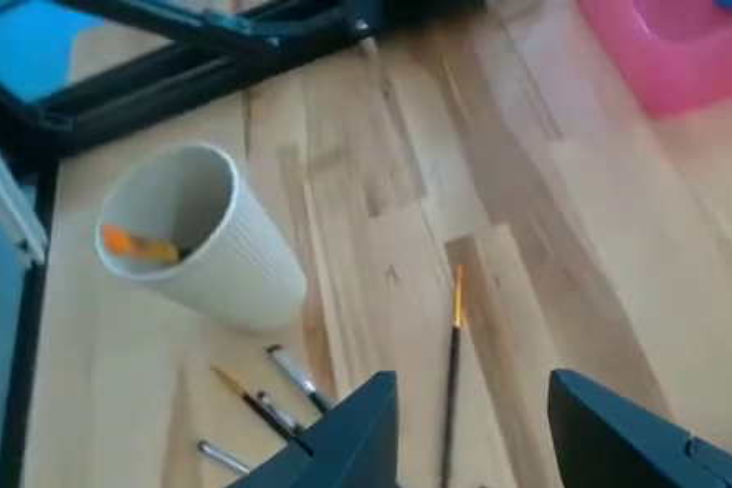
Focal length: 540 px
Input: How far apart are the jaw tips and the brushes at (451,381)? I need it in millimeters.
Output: 202 mm.
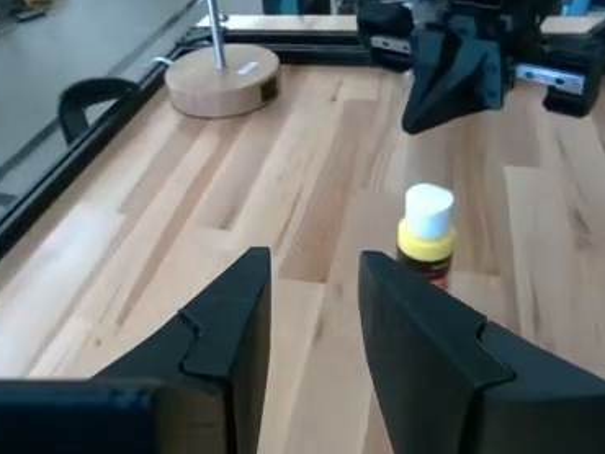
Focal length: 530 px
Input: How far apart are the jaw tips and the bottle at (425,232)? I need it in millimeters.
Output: 215 mm.
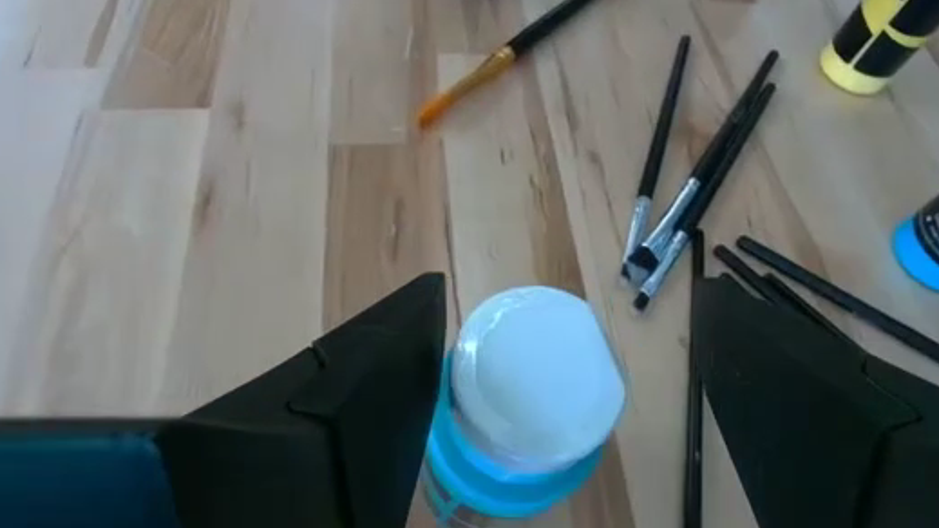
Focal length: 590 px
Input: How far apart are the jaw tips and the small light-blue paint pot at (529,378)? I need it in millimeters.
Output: 26 mm.
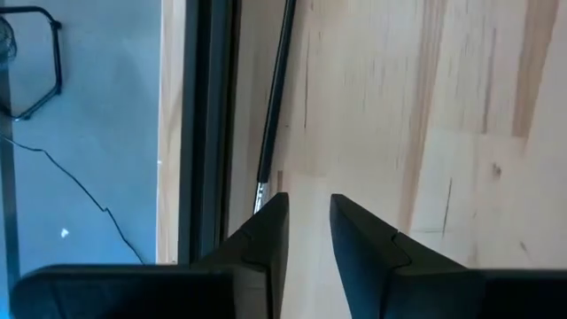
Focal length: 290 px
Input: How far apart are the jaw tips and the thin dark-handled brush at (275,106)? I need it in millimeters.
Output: 57 mm.
